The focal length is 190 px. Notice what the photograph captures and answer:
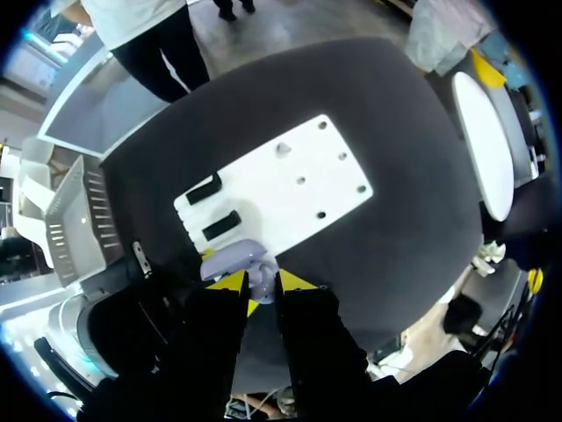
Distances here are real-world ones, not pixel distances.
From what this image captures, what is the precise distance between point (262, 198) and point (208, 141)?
0.446 ft

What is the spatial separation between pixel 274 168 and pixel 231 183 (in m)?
0.070

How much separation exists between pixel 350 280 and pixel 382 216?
0.122m

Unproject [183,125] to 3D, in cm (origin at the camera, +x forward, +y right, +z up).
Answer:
(29.4, -16.0, 14.7)

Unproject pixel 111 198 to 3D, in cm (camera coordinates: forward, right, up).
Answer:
(29.4, -34.1, 1.5)

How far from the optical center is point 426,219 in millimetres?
270

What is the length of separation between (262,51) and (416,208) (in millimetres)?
1413

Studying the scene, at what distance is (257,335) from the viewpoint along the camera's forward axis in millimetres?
277

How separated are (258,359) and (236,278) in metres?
0.317

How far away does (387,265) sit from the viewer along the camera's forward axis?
0.896 ft

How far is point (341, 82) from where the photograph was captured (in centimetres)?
28.5

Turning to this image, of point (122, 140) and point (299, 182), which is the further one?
point (122, 140)

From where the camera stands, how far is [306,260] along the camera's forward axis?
0.915 ft

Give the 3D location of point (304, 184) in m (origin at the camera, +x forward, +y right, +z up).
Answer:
(0.278, 0.052, 0.032)

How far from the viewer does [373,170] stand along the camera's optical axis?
0.279 metres

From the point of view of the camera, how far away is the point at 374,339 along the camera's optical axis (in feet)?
0.881

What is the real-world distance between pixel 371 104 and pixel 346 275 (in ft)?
1.046

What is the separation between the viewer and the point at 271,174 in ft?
0.918

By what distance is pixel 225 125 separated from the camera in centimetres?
29.0

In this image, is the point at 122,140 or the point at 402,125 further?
the point at 122,140
